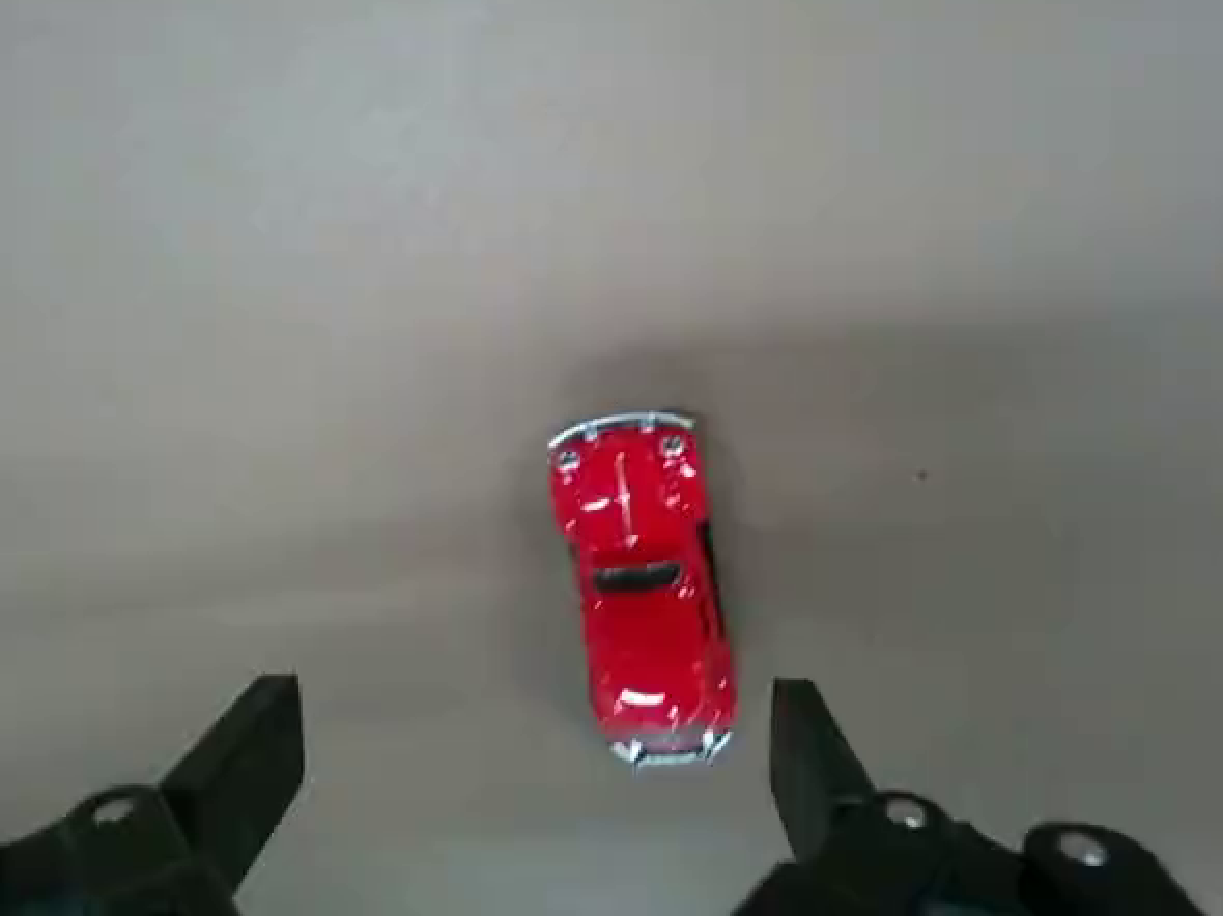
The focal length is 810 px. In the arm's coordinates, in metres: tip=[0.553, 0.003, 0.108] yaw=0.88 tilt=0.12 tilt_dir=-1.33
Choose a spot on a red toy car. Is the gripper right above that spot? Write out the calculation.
Red toy car: at (643, 595)
Where the gripper would land: (581, 538)
Error right in the image ≈ 0.018 m
Error up in the image ≈ -0.015 m
Image right, in the arm's axes = (cos(yaw), sin(yaw)) = (cos(0.88), sin(0.88)) = (0.637, 0.771)
Image up, in the arm's axes = (-sin(yaw), cos(yaw)) = (-0.771, 0.637)
Move = error right * image right + error up * image up = 0.018 * (0.637, 0.771) + (-0.015) * (-0.771, 0.637) = (0.023, 0.004) m
Goal = tip + move = (0.553, 0.003) + (0.023, 0.004) = (0.576, 0.007) m
Length of the move = sqrt(0.023^2 + 0.004^2) = 0.023 m
Lined up (within 0.02 m)? 0.023 >= 0.02, so no
